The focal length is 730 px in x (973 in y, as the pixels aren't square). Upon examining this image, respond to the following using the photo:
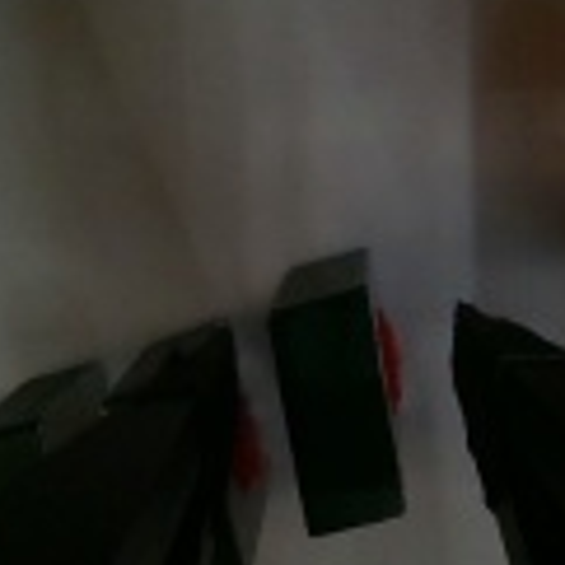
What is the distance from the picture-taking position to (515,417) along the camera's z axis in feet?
0.367

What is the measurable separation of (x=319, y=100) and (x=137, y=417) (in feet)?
0.283

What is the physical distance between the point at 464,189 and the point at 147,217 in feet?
0.254

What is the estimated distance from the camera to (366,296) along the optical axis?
14.8cm

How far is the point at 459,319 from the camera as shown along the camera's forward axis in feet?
0.454

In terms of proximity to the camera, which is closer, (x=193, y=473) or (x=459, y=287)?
(x=193, y=473)

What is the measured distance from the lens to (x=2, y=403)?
0.182m

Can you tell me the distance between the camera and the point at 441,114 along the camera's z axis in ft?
0.556

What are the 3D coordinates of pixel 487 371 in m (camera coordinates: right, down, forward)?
(0.035, 0.011, 0.123)

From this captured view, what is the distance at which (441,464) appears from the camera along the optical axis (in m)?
0.184

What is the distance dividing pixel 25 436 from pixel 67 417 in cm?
1.2

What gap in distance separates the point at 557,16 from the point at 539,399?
0.087m

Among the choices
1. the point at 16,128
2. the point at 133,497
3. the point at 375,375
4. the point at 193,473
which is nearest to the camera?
the point at 133,497

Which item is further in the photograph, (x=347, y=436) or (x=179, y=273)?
(x=179, y=273)

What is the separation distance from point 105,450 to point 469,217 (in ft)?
0.345

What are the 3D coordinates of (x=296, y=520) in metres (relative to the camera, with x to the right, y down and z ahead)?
(0.004, 0.046, 0.190)

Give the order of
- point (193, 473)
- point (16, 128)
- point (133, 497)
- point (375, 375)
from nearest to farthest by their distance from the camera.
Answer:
1. point (133, 497)
2. point (193, 473)
3. point (375, 375)
4. point (16, 128)

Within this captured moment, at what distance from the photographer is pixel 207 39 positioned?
173 mm

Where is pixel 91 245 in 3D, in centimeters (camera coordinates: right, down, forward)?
(-4.8, -0.7, 18.4)

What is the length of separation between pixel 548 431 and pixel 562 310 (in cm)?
8.0

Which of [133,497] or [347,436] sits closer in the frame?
[133,497]

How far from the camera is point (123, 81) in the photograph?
0.177 meters

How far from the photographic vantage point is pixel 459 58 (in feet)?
0.547
